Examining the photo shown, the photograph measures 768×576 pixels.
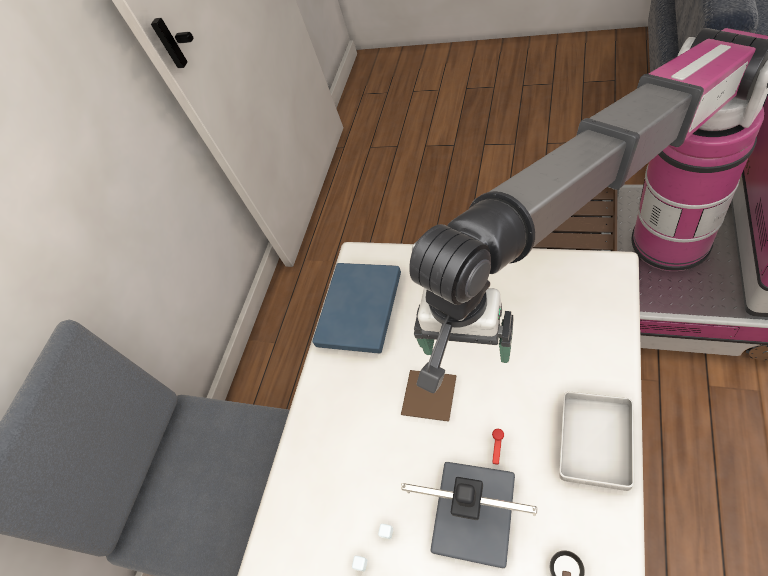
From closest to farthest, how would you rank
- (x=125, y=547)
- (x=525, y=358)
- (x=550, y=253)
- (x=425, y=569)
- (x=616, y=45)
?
(x=425, y=569), (x=525, y=358), (x=550, y=253), (x=125, y=547), (x=616, y=45)

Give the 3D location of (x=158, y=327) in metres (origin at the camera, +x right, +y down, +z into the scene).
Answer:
(-0.736, 0.129, 1.803)

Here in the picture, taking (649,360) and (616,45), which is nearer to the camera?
(649,360)

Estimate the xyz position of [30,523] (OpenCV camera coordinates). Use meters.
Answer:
(-0.719, 0.479, 1.123)

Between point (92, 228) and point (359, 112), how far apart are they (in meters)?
1.703

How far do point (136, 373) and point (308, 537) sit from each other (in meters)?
0.643

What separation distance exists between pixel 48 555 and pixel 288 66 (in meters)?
1.876

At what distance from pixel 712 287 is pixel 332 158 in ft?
5.819

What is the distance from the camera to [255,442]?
4.700 feet

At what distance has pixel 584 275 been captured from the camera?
3.928ft

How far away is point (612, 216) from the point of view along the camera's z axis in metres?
1.876

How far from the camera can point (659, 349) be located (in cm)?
184.4

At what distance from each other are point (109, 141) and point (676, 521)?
1.935 metres

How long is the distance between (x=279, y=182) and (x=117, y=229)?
77.8 cm

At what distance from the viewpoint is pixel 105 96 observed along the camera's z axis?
1.546 m

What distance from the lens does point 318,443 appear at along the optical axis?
1128mm

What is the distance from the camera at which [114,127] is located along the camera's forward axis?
1.583 m

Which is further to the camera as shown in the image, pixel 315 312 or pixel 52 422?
pixel 315 312

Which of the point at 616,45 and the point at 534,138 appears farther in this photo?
the point at 616,45

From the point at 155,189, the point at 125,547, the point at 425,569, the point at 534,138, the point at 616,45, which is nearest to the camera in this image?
the point at 425,569

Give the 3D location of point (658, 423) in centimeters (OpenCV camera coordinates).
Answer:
(85.3, 42.1, 171.8)

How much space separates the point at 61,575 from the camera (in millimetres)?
1499

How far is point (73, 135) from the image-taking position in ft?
4.772
